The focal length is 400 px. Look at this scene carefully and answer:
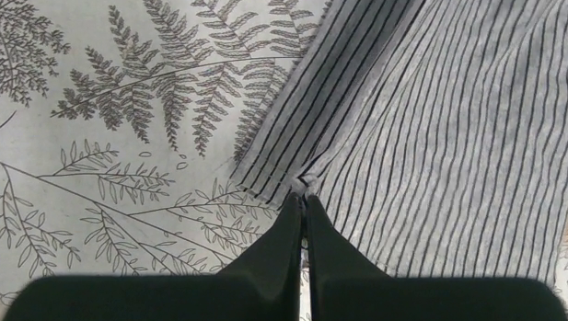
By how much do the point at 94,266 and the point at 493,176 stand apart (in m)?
0.210

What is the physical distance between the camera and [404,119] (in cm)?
20.4

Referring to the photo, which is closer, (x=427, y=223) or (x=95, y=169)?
(x=95, y=169)

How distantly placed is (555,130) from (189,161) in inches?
8.22

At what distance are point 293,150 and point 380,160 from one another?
0.150 feet

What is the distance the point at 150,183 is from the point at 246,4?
0.312ft

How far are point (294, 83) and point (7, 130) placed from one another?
0.412 feet

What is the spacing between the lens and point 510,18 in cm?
21.1

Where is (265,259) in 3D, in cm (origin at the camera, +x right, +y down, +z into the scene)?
(-0.4, 2.2, 8.9)

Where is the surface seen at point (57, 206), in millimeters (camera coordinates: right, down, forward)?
(-98, 20, 178)

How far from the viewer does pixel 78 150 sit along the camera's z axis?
179mm

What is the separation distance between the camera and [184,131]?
187 millimetres

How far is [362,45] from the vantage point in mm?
199

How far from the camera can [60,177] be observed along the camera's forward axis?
0.178m

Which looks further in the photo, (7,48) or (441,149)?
(441,149)

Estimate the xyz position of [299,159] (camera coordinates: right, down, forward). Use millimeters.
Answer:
(8, 0, 199)

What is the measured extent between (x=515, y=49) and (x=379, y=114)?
0.091 meters

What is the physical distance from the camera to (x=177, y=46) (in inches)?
7.24

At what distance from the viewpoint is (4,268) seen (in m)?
0.176

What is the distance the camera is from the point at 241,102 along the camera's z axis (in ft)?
0.626

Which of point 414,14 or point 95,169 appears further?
point 414,14
